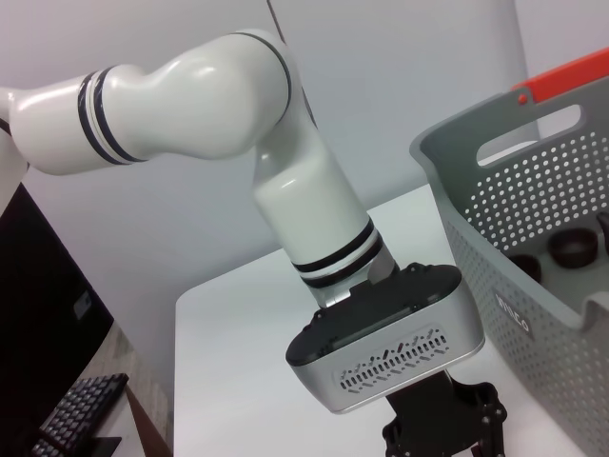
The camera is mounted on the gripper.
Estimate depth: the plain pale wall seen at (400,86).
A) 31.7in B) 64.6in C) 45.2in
A) 31.7in
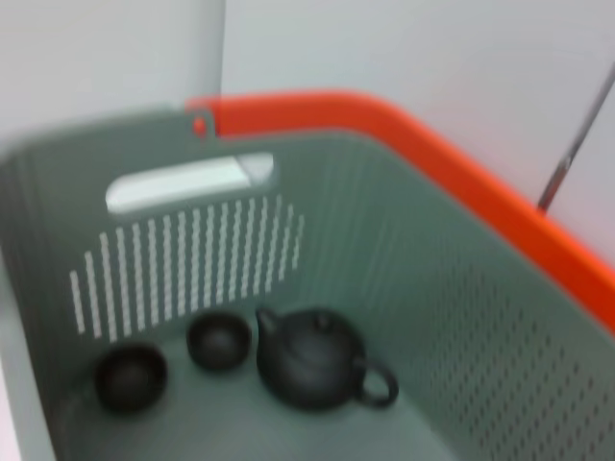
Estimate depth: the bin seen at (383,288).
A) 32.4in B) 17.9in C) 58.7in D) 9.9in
B) 17.9in
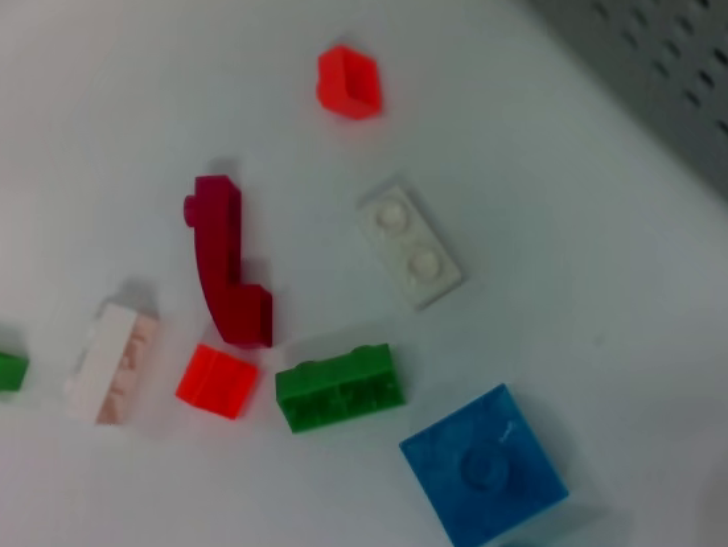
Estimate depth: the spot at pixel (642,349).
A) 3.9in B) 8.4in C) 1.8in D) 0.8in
B) 8.4in
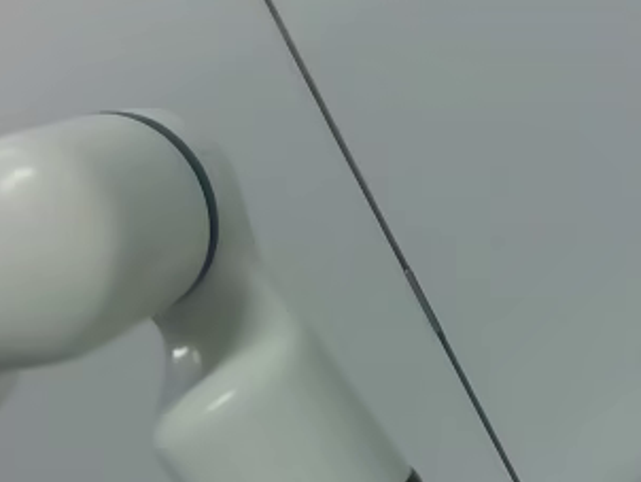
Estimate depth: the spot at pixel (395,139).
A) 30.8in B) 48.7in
A) 30.8in
